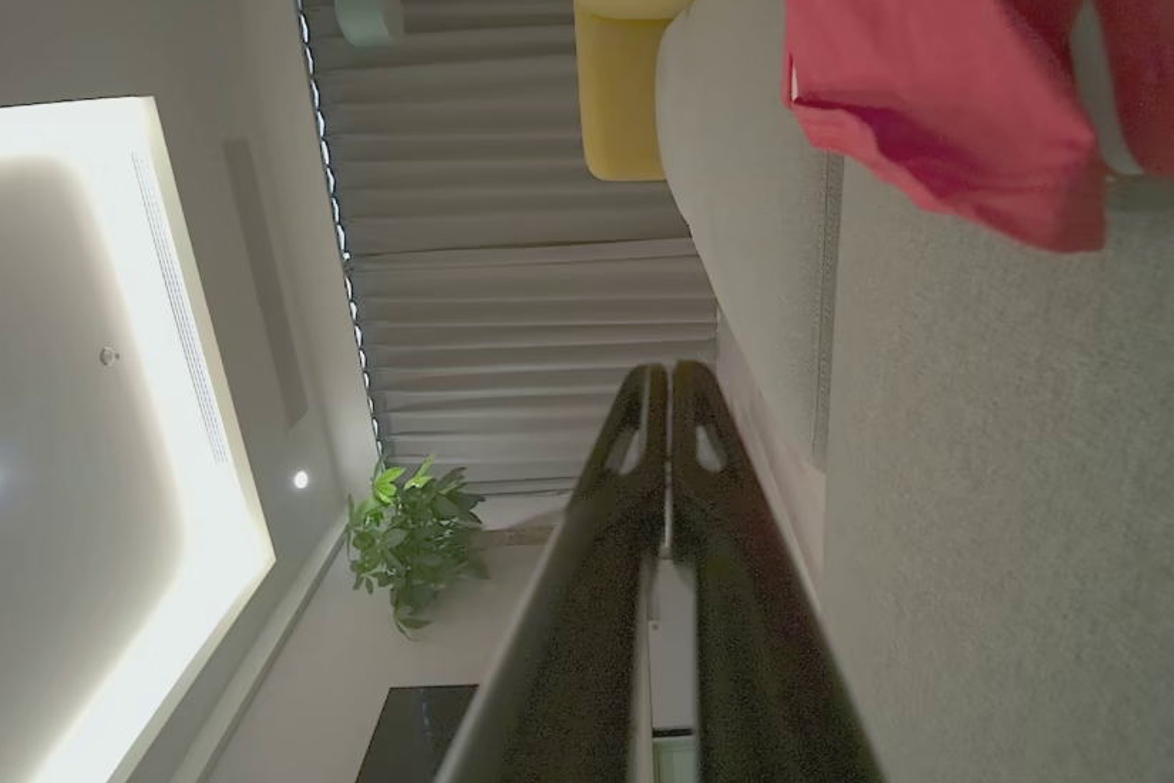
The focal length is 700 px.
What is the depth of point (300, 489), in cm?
381.8
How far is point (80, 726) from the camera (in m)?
2.43
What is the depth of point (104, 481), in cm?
265.4
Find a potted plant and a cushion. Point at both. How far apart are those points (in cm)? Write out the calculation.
Potted plant: at (411, 526), depth ≈ 336.9 cm
Cushion: at (753, 181), depth ≈ 70.5 cm
Gap across the image ≈ 170.3 cm
Depth gap = 336.9 − 70.5 = 266.4 cm
Distance = √(gap across the image² + depth gap²) = √(170.3² + 266.4²) = 316.2 cm
